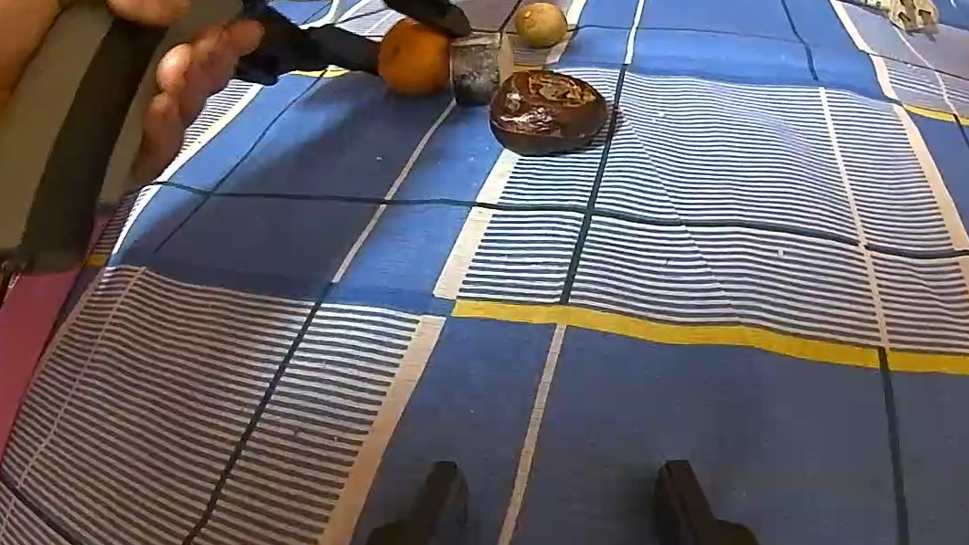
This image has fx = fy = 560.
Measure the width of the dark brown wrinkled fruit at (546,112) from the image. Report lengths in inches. 1.8 in
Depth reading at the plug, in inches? 10.7 in
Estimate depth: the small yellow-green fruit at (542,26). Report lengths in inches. 10.3 in
